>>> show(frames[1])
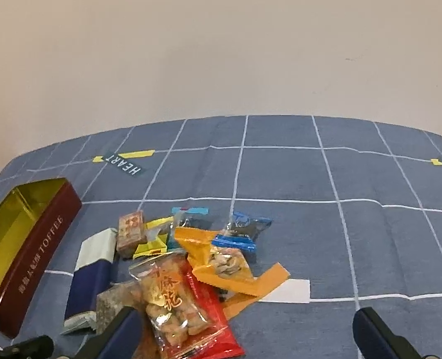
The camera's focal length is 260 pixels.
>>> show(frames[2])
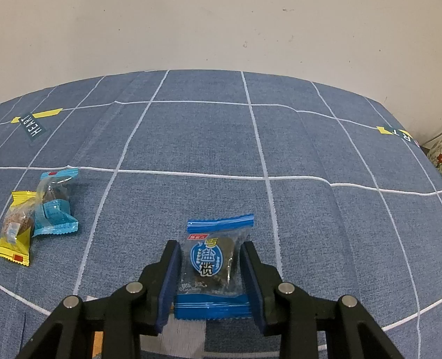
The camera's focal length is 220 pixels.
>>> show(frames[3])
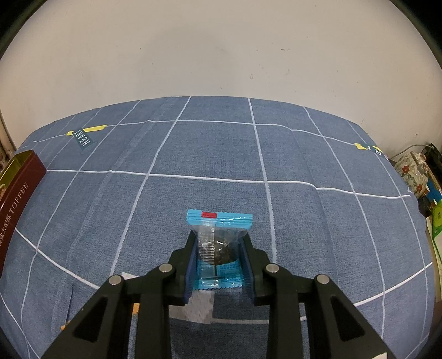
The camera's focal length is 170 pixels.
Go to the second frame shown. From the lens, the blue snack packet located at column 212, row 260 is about 4.0 inches away.
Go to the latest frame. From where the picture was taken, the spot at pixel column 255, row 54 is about 9.9 inches away.
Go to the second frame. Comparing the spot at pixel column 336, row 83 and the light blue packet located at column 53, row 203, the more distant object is the spot at pixel column 336, row 83.
